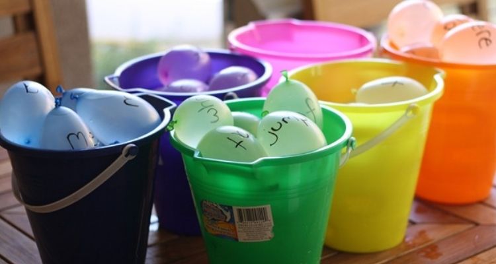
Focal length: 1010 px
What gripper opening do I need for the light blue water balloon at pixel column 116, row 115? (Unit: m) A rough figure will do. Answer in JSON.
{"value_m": 0.06}
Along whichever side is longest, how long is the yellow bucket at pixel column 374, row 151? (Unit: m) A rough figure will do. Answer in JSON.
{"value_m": 0.22}
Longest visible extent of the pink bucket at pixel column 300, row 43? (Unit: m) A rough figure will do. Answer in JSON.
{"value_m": 0.21}
